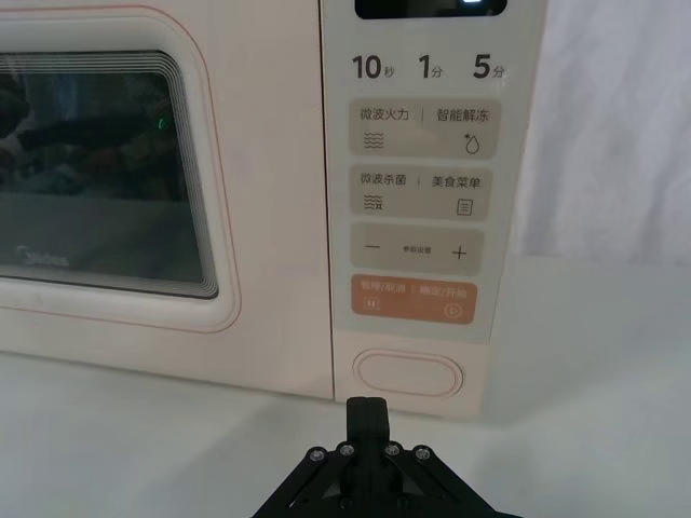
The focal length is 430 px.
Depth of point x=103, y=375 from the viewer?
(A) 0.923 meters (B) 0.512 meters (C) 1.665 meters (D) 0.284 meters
(D) 0.284 meters
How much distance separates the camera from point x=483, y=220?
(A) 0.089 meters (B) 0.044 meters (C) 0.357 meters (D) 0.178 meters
(D) 0.178 meters
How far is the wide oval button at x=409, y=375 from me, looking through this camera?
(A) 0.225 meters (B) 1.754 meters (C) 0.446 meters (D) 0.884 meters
(A) 0.225 meters
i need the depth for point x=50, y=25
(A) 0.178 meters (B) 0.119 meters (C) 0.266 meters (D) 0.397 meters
(A) 0.178 meters
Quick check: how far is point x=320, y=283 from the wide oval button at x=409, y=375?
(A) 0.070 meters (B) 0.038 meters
(A) 0.070 meters
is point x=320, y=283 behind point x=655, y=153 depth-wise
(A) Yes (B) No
(B) No
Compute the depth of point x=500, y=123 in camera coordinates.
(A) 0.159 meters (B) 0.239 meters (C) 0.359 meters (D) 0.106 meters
(A) 0.159 meters
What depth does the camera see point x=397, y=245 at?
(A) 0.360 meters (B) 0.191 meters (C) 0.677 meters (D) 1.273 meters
(B) 0.191 meters
